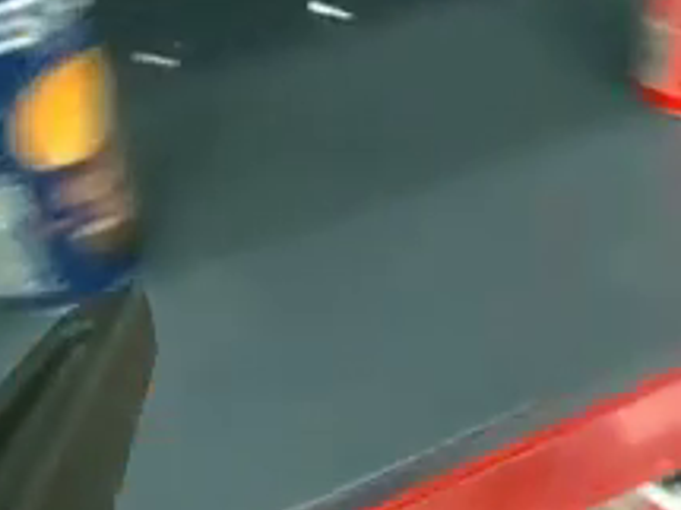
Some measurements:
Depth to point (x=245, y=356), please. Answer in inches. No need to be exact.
~16in
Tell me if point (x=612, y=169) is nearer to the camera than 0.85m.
yes
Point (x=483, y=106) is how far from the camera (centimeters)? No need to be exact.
~52cm
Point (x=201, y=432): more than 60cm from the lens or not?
no
